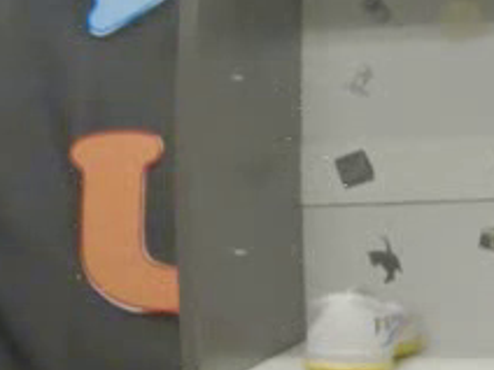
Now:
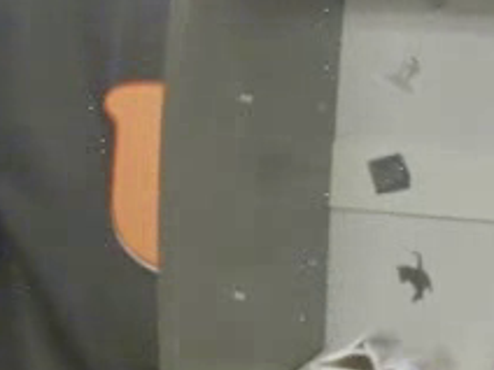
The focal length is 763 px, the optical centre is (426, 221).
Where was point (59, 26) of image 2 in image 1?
[22, 85]
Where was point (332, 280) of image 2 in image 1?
[309, 270]
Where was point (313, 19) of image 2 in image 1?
[279, 40]
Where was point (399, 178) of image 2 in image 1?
[363, 171]
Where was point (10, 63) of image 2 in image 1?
out of view
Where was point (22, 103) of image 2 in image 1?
out of view
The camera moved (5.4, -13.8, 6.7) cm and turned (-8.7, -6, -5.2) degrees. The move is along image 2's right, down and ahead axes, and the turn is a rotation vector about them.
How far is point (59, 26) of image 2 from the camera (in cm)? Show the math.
In image 1: (22, 85)
Lens distortion: too large to triangulate
Estimated depth ≈ 102.0 cm
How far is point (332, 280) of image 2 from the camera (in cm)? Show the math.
In image 1: (309, 270)
Lens distortion: too large to triangulate
Estimated depth ≈ 74.6 cm
